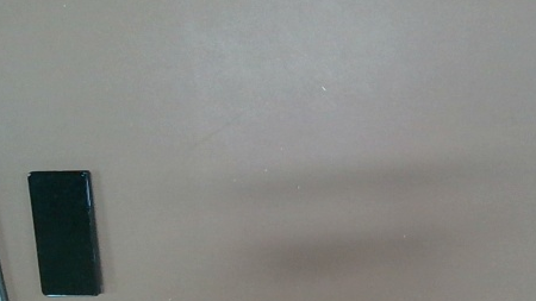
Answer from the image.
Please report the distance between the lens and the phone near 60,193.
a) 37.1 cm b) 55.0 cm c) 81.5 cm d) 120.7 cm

b

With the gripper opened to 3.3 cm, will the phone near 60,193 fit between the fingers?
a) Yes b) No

b

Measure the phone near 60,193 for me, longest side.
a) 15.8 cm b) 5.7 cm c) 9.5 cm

a

